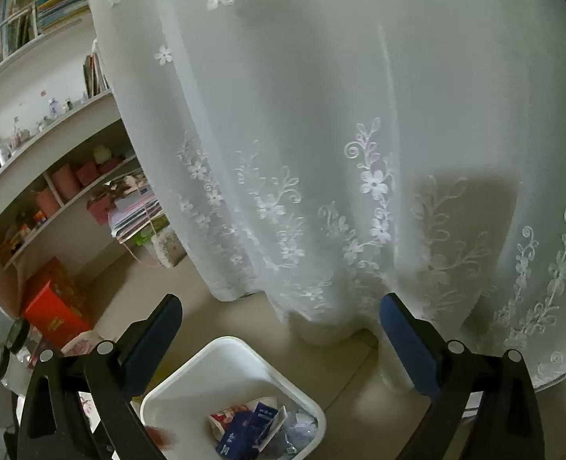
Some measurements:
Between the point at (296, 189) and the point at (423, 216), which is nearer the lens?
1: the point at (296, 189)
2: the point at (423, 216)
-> 2
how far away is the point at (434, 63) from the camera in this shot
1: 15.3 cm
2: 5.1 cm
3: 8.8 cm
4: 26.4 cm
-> 3
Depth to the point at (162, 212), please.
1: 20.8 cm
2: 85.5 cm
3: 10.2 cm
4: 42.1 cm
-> 2
